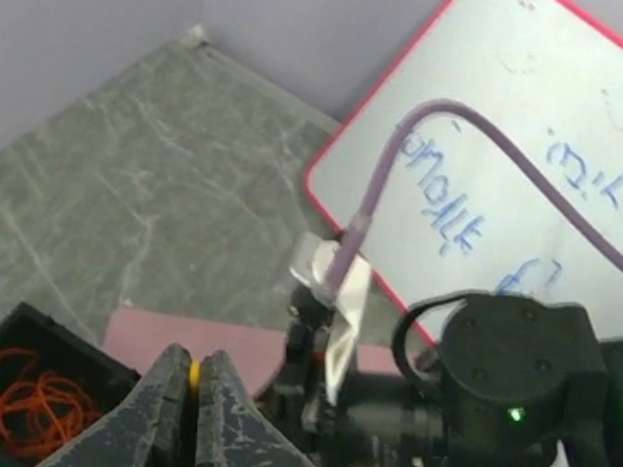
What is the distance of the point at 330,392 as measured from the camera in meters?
0.39

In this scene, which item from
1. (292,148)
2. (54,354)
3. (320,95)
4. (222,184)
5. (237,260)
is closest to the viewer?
(54,354)

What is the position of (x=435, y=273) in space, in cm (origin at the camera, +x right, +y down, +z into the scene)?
(11.4, 3.9, 71.5)

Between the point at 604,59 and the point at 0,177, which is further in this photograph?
the point at 0,177

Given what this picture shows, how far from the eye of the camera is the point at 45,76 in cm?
81.7

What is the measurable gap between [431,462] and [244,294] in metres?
0.38

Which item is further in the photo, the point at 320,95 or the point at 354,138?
the point at 320,95

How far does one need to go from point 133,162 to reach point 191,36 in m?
0.25

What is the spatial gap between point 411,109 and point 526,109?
0.376ft

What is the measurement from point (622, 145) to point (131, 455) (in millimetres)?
625

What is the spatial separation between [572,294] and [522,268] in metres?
0.05

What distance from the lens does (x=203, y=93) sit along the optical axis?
0.93 m

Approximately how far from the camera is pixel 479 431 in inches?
13.73

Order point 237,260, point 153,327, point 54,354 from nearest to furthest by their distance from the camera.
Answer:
point 54,354 → point 153,327 → point 237,260

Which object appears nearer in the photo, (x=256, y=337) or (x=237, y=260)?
(x=256, y=337)

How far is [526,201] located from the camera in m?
0.68

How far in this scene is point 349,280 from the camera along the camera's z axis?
38.6 cm

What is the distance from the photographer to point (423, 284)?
2.366ft

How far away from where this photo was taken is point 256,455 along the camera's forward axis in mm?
88

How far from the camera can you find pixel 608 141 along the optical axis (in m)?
0.65

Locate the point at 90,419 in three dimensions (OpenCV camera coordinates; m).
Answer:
(-0.186, 0.156, 0.600)

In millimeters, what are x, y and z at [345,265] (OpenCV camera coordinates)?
(16, 16, 383)

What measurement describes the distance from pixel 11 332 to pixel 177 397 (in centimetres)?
54.1
